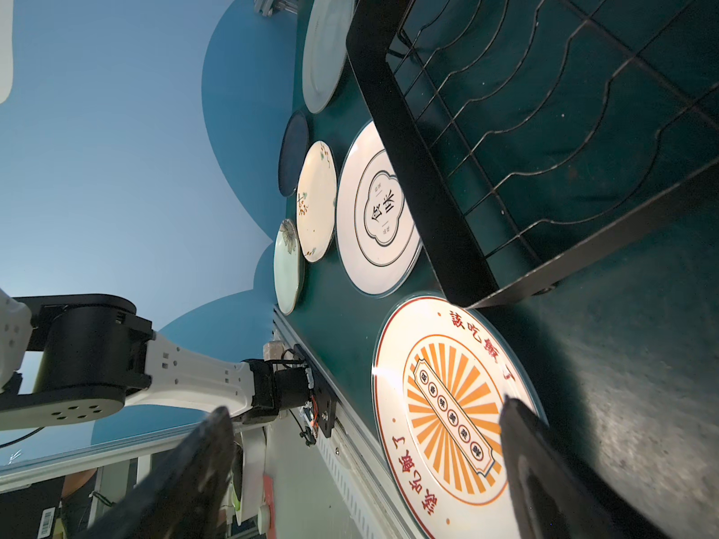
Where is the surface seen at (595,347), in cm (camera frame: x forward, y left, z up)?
(18.1, -13.8, -4.2)

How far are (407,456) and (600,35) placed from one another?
1.149ft

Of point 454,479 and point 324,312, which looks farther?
point 324,312

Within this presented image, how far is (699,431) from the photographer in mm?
147

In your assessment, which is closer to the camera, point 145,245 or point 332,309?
point 332,309

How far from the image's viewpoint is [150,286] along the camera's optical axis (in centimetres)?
69.7

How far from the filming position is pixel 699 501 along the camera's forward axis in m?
0.149

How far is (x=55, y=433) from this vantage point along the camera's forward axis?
66.6 cm

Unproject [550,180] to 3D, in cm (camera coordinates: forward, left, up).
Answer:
(19.7, -12.6, 5.6)

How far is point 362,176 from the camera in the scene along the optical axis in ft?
1.318

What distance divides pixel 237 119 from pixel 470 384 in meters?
0.731

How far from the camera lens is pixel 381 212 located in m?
0.368

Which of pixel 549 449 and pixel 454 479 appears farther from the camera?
pixel 454 479

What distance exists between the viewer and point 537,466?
0.237 ft

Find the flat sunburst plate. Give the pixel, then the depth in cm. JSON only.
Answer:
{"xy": [452, 402], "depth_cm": 27.4}

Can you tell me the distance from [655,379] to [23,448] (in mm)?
1008

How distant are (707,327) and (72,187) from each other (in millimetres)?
884

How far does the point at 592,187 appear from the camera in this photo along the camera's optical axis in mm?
178
